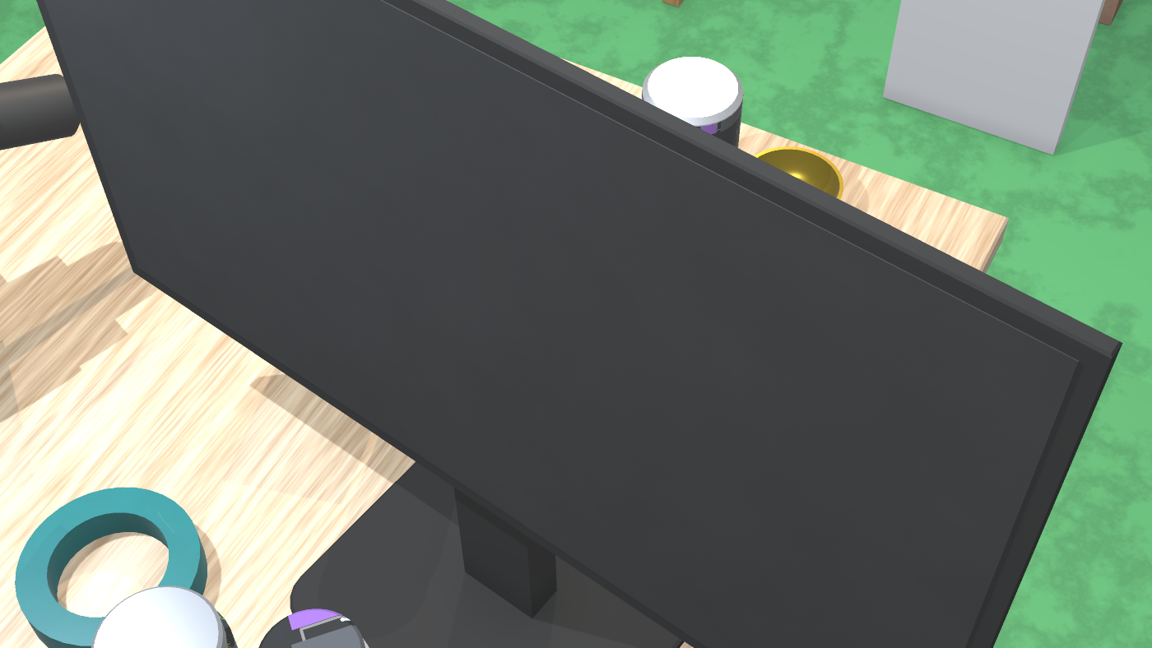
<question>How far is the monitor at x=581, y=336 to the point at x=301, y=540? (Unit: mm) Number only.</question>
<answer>399</answer>
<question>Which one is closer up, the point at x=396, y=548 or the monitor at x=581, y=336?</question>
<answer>monitor at x=581, y=336</answer>
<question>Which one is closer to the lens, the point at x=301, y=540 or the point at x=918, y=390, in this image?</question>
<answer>point at x=918, y=390</answer>
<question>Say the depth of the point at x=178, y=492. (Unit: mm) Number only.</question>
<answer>1029</answer>
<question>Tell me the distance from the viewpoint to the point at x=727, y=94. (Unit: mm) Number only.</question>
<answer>1111</answer>
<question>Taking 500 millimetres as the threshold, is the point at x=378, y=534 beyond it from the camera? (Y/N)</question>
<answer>Y</answer>
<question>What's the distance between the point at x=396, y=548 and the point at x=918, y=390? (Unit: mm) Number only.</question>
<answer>514</answer>
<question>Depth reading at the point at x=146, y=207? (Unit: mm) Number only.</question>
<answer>897</answer>
